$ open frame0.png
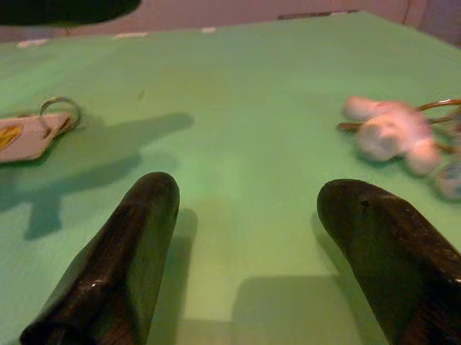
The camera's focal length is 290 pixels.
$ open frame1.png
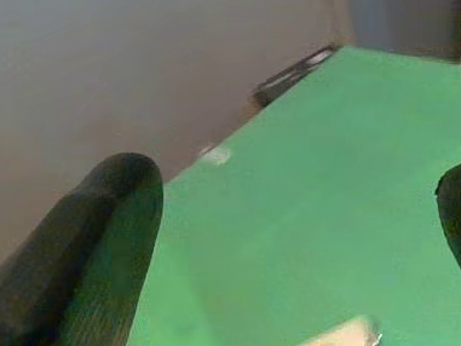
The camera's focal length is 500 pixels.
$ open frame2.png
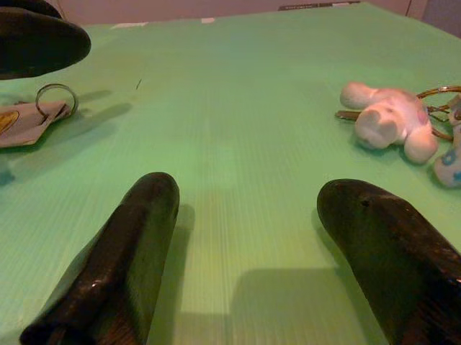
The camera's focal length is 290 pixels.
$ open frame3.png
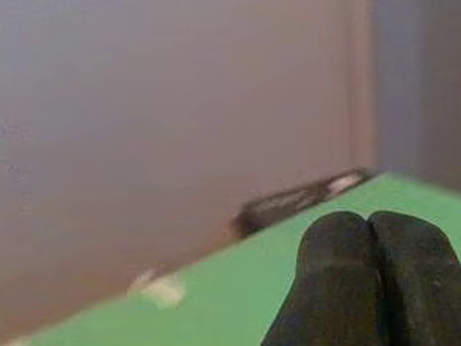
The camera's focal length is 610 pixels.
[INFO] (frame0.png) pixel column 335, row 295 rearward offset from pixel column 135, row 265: 2.9 cm
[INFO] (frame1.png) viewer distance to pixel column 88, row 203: 7.9 cm
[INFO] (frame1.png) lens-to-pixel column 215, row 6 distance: 86.6 cm
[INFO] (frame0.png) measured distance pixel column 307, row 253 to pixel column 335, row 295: 1.7 cm
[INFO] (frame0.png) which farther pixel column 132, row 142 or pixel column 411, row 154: Pixel column 132, row 142
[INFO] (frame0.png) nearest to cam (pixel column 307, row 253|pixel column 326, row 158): Pixel column 307, row 253
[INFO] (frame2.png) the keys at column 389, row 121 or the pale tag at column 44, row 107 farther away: The pale tag
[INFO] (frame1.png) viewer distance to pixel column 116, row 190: 8.3 cm
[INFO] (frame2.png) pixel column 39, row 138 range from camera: 18.1 cm
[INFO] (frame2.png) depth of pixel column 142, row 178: 9.8 cm
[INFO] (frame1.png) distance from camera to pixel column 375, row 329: 33.3 cm
